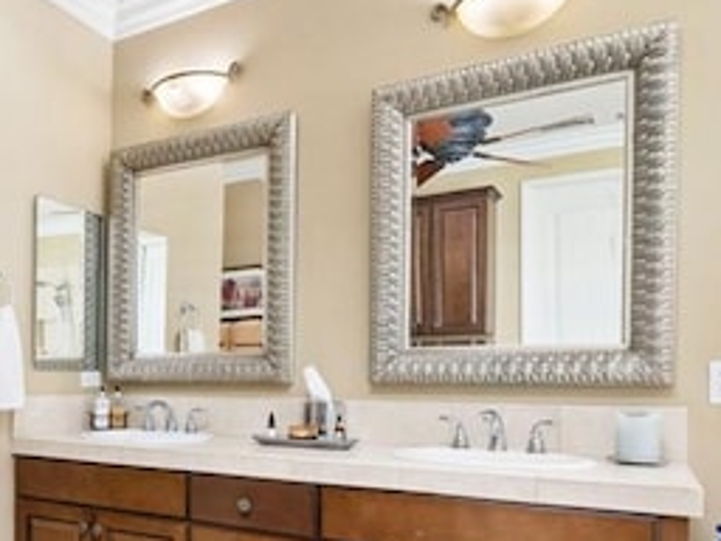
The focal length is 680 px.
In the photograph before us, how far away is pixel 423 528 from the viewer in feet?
5.76

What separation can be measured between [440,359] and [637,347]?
52 centimetres

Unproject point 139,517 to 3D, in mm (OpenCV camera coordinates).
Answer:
(-700, 786, 2003)

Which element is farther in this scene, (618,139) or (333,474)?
(618,139)

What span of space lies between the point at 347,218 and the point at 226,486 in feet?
3.46

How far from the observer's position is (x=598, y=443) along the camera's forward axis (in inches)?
84.9

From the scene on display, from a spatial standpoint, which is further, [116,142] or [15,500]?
[116,142]

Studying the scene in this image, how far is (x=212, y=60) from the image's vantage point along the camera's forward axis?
281cm

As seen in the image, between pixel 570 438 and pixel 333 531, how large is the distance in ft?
2.52

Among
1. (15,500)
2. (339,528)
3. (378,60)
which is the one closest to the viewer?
(339,528)

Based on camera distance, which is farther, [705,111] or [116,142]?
[116,142]

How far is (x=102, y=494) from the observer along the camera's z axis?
2.07 meters

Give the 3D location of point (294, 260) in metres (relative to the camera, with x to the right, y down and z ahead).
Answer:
(-0.27, -0.03, 2.56)

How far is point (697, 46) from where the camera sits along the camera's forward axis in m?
2.27

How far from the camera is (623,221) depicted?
2255 millimetres

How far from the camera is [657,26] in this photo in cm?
229

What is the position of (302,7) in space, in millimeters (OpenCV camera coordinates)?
(-259, -947, 2708)

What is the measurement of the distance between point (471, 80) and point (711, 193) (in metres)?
0.74

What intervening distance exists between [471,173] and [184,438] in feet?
4.31

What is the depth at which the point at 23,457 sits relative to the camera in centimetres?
220

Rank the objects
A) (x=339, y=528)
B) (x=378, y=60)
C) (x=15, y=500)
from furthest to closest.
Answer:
(x=378, y=60)
(x=15, y=500)
(x=339, y=528)

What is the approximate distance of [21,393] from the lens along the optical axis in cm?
215

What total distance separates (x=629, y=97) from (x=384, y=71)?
74 centimetres
